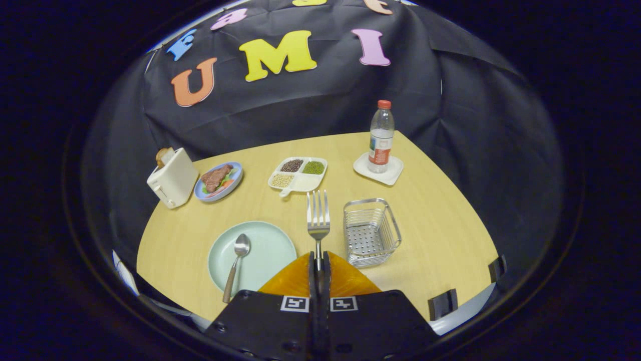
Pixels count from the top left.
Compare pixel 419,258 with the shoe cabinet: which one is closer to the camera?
Not in the image
Does pixel 410,276 or the spoon sit farther from the camera?
spoon
Where in the image can you see the pale green plate?
268,245
Check: pixel 263,75 nearer than 40 cm to camera?
Nope
Need depth of the blue plate seen at 219,181 from the camera. In cm, please. Roughly is fine.
47
Give a pixel on the white coaster, and its distance along the optical axis in cm.
387,176, 43 cm
